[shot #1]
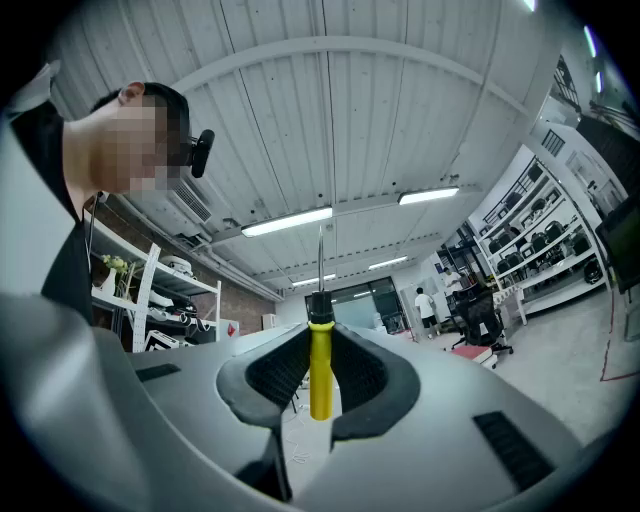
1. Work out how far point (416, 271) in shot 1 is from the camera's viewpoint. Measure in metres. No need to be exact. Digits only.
5.4
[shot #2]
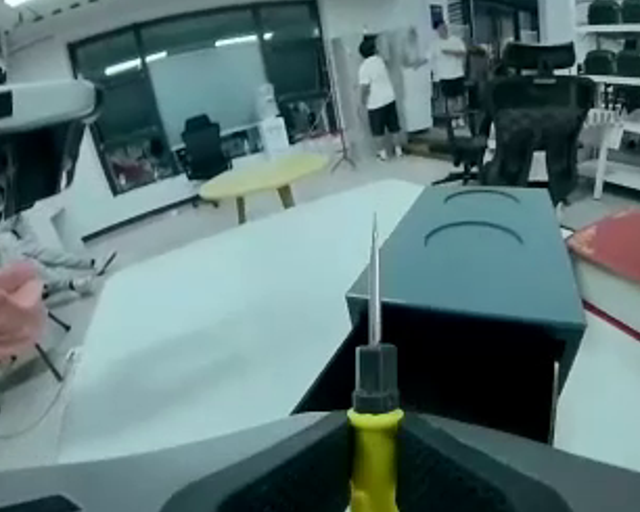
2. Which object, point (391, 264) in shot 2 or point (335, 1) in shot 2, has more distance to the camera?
point (335, 1) in shot 2
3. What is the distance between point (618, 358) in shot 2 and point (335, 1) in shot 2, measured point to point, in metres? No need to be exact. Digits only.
5.5
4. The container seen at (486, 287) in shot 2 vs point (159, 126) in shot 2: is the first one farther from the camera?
No
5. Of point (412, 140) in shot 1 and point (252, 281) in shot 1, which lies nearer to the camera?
point (412, 140) in shot 1
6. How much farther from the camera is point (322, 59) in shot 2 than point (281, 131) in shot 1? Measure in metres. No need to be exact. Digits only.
3.3
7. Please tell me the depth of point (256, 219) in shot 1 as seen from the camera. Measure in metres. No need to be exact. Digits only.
2.3
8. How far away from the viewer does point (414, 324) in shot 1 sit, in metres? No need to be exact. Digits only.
4.2
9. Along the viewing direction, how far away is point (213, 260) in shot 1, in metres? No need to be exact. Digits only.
2.4
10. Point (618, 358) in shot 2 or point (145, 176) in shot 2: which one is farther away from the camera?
point (145, 176) in shot 2
